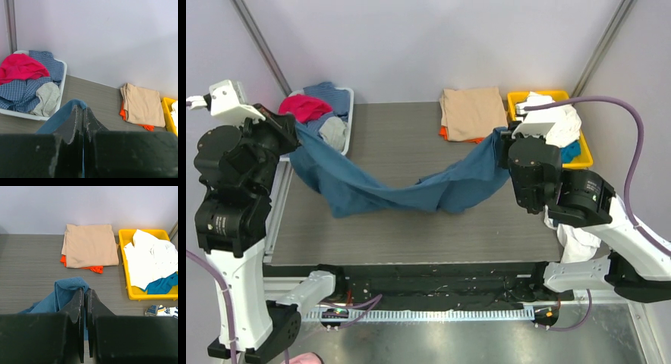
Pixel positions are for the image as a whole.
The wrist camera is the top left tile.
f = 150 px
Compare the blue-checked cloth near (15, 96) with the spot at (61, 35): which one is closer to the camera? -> Should be the blue-checked cloth near (15, 96).
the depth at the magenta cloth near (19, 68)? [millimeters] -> The depth is 574 mm.
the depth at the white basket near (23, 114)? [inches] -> It's 20.7 in away.
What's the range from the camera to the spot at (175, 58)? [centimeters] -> 71.6 cm, roughly.
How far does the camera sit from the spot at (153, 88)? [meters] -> Roughly 0.896 m from the viewpoint.
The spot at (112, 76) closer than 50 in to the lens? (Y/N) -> Y
